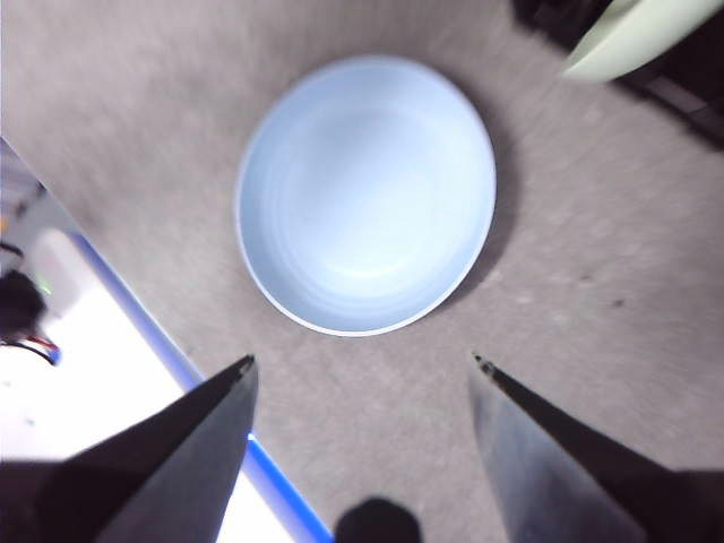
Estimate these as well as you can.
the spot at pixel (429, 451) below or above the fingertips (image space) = below
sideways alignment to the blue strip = left 6.7 inches
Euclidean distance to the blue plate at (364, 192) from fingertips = 10.4 inches
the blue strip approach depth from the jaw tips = 10.6 inches
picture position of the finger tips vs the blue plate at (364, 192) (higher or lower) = lower
